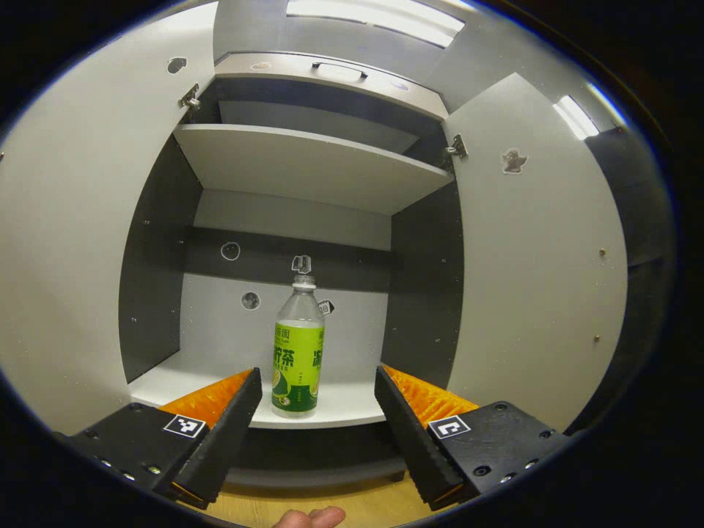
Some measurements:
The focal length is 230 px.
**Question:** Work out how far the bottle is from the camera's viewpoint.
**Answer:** 24.4cm

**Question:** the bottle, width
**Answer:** 5.5cm

